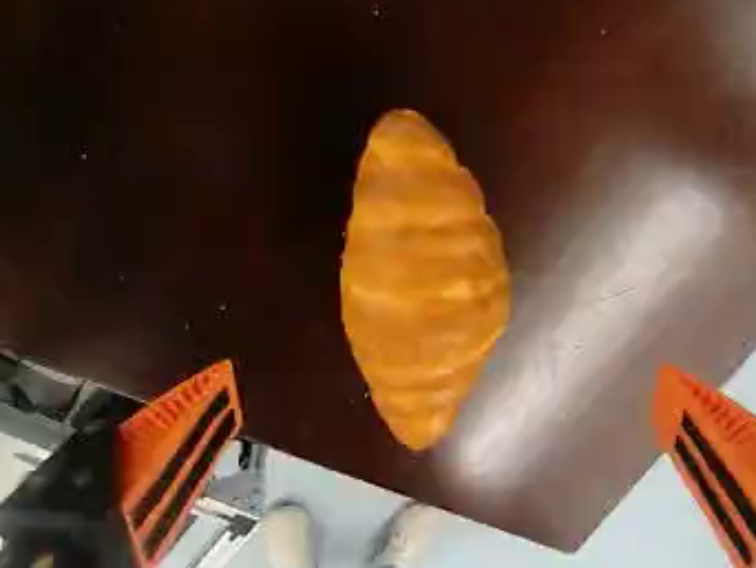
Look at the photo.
The real width of the croissant at (427, 292) is roughly 6.4 centimetres.
From the lens, the croissant at (427, 292) is about 18.7 centimetres away.
